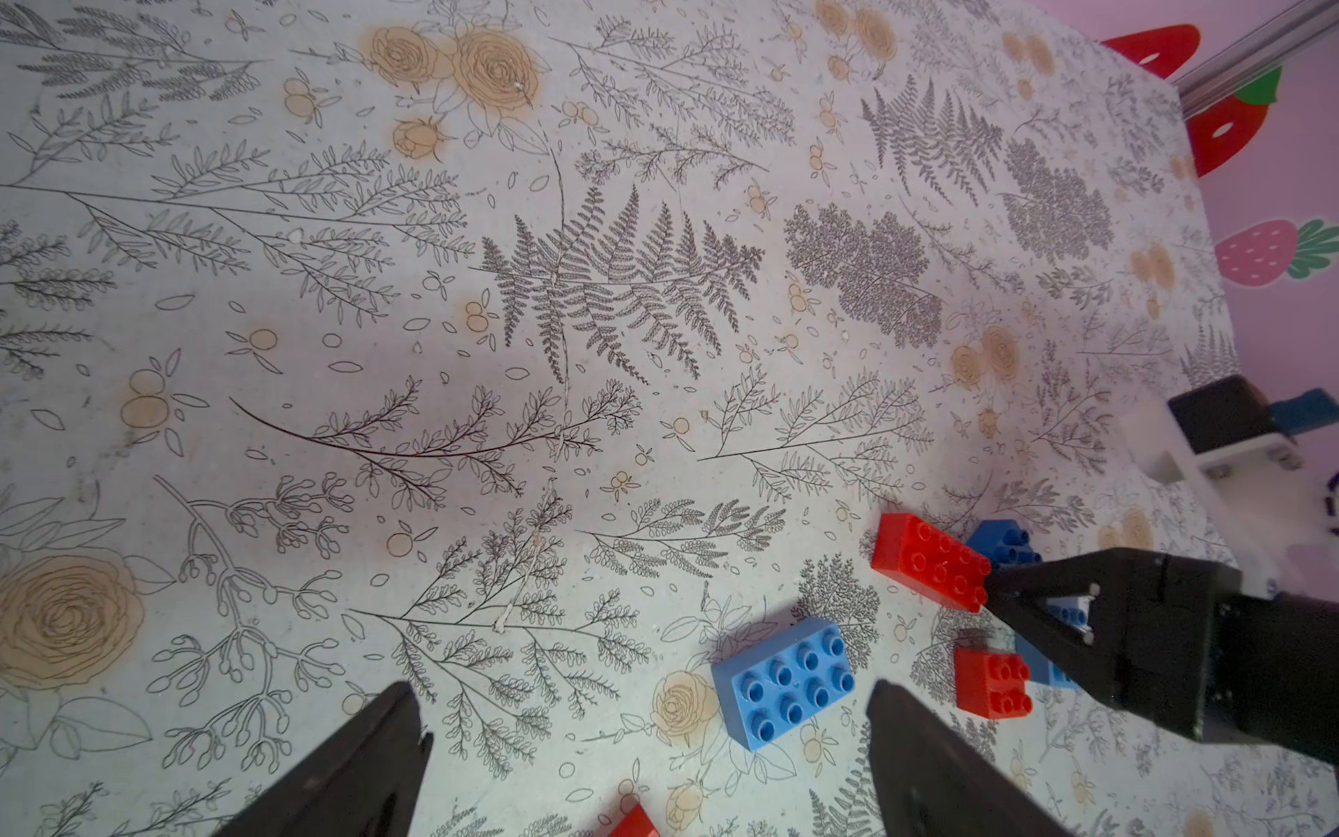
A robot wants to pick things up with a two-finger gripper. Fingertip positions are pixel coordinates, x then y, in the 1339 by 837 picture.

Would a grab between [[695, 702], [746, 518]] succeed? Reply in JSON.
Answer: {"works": false, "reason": "slips"}

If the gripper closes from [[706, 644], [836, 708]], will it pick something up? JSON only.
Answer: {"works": true}

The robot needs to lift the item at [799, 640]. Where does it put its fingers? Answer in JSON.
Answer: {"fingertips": [[762, 616], [794, 732]]}

